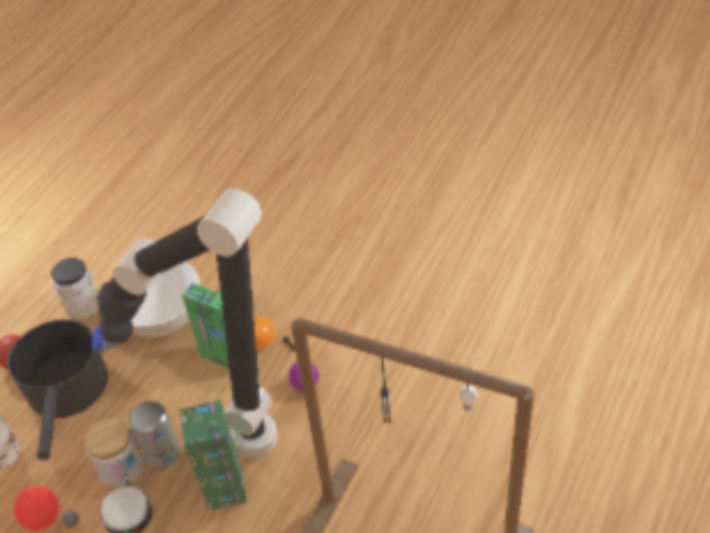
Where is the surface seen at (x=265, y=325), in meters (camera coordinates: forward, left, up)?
(1.711, 0.170, -0.112)

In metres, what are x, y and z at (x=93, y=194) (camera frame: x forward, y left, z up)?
(2.121, 0.619, 0.170)

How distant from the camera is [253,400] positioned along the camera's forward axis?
4.828 ft

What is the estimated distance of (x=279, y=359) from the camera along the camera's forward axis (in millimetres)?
1717

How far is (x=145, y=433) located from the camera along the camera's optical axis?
147.3 cm

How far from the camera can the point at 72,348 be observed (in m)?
1.757

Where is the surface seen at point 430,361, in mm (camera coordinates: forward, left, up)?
(1106, -90, -116)

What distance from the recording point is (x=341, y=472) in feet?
4.971

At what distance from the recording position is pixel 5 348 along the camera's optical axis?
1702mm

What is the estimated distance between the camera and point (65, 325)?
171.1 centimetres

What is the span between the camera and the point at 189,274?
1816mm

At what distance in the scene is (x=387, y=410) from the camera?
47.85 inches
